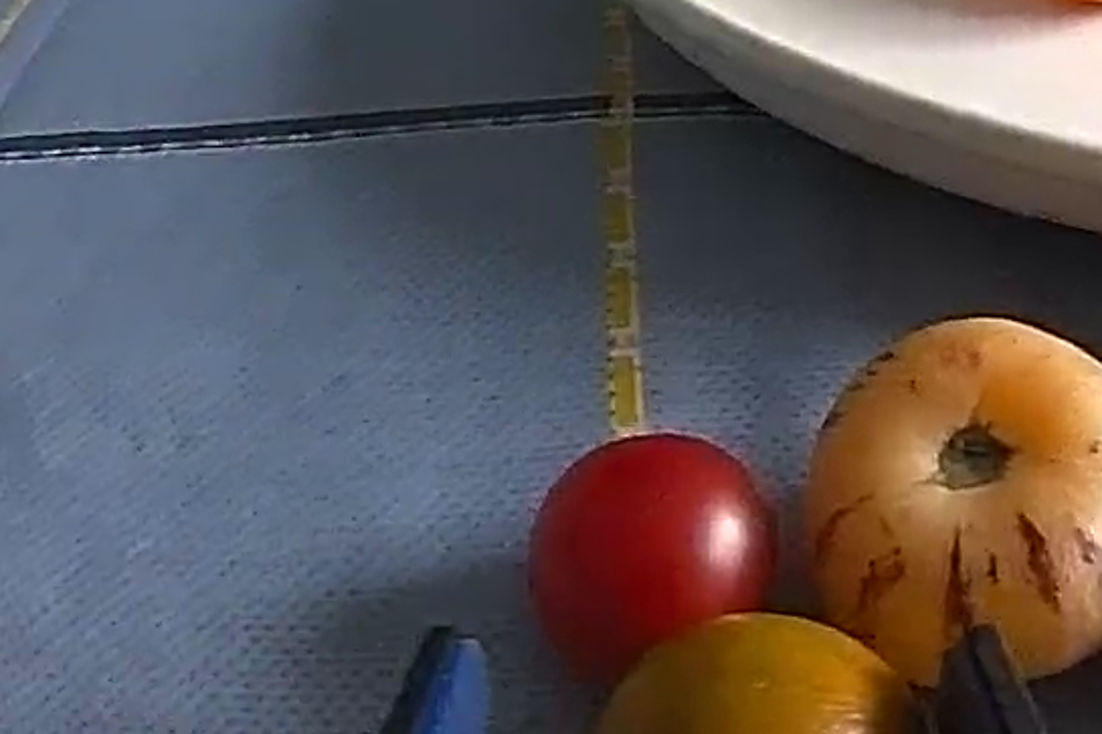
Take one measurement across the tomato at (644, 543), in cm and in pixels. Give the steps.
True size ≈ 3.0 cm
Edge pixels: (534, 599), (759, 485)
Apparent size = √((759 − 534)² + (599 − 485)²) = 252 px
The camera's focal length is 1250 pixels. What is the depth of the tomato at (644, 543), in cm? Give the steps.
Depth = focal length × true size / apparent size = 1250 × 3.0 / 252 = 14.9 cm
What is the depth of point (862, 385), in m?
0.15
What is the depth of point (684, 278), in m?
0.21
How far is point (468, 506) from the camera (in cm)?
17.3
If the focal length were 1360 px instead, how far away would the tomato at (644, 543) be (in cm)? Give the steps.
Depth = focal length × true size / apparent size = 1360 × 3.0 / 252 = 16.2 cm
